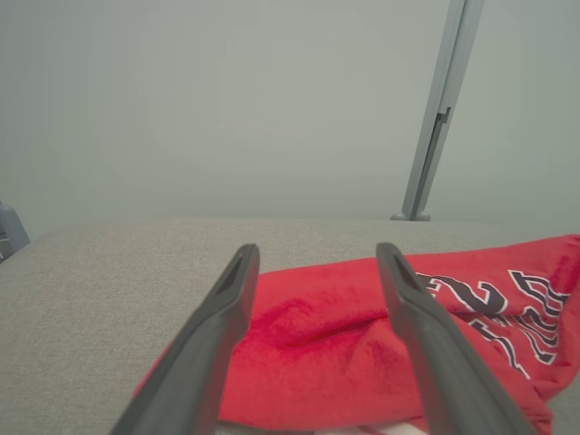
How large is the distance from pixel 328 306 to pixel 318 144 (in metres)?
0.50

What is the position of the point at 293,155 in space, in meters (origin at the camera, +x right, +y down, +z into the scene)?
(0.009, -0.140, 0.685)

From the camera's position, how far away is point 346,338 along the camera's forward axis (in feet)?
0.71

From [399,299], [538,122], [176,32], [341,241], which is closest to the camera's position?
[399,299]

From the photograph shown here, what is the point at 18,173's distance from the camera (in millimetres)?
709

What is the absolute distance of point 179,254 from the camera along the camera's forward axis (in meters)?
0.36

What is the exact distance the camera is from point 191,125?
0.66 meters

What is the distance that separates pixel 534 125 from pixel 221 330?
856 mm

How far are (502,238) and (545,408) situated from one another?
0.31 meters

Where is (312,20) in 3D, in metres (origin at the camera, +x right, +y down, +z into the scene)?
(0.043, -0.367, 0.563)

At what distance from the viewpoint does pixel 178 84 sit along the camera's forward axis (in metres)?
0.62

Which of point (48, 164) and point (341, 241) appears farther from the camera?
point (48, 164)

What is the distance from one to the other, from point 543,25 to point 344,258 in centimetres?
66.3

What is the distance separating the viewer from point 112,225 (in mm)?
437

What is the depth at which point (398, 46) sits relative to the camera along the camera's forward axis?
0.58 metres

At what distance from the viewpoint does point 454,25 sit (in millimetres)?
560

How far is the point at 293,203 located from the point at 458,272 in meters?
0.51

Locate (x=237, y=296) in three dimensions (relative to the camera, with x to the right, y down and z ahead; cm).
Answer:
(-1.4, 2.2, 8.3)

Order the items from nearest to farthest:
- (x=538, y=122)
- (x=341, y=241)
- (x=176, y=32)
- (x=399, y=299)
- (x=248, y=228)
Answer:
(x=399, y=299) → (x=341, y=241) → (x=248, y=228) → (x=176, y=32) → (x=538, y=122)

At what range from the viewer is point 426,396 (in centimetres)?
6.2

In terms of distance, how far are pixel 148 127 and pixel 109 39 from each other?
16.4cm

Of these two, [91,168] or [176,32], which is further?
[91,168]
